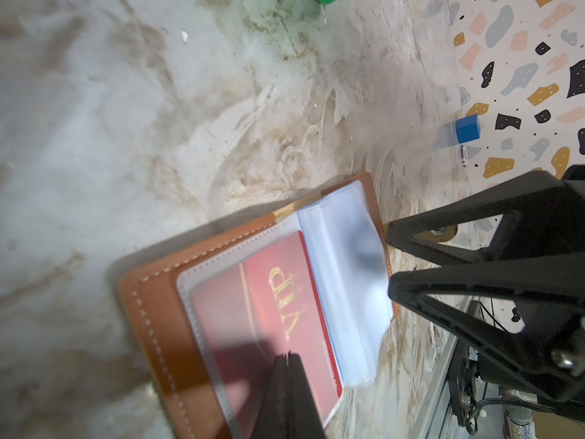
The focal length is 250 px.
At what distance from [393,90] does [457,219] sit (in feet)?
0.506

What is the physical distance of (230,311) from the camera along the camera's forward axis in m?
0.084

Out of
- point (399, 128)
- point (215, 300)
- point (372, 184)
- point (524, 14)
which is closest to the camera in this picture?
point (215, 300)

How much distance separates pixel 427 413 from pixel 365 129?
9.97 inches

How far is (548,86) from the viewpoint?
0.491m

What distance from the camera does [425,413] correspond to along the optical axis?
0.230 metres

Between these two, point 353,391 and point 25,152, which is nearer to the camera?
point 25,152

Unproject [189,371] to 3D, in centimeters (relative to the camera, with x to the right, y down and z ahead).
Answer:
(-3.2, 4.4, 7.4)

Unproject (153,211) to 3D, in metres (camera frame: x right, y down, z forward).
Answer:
(-0.044, -0.002, 0.077)

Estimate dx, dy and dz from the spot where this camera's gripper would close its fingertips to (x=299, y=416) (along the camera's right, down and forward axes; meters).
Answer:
(0.004, -0.005, -0.030)

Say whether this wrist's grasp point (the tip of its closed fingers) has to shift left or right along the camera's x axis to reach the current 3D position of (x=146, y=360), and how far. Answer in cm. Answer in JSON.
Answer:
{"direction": "left", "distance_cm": 3.9}

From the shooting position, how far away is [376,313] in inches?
6.00

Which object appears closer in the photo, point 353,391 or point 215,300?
point 215,300

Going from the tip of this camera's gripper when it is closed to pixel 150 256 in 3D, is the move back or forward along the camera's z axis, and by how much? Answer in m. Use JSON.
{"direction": "back", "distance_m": 0.019}

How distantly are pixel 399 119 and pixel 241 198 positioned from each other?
8.25 inches

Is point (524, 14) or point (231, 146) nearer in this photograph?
point (231, 146)

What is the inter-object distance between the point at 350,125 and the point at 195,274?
0.143 metres

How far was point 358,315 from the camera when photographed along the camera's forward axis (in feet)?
0.446

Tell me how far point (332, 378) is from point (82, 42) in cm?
15.1

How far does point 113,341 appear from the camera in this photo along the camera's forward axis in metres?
0.066

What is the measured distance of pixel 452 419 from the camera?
28.9cm

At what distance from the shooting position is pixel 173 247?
0.262 ft

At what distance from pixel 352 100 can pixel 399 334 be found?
0.176m

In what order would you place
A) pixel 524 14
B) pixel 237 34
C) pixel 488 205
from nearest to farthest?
1. pixel 237 34
2. pixel 488 205
3. pixel 524 14

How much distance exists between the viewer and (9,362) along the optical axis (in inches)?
2.05

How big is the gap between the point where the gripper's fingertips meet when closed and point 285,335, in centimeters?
1.1

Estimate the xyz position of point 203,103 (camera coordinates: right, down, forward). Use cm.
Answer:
(-3.4, -4.1, 9.3)
